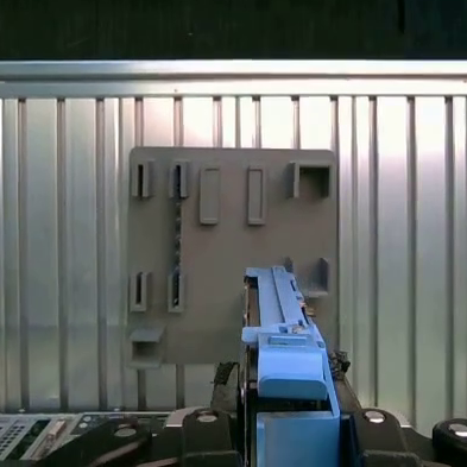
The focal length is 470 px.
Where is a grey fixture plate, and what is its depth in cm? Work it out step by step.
Pixel: (229, 241)
Edges: (128, 255), (338, 255)
Size in the image = 338 − 128 = 210 px
Actual size ≈ 20.9 cm
Distance = focal length × actual size / size in the image = 470 × 20.9 / 210 = 46.8 cm
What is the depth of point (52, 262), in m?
0.47
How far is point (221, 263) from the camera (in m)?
0.47
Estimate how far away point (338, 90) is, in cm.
48.1
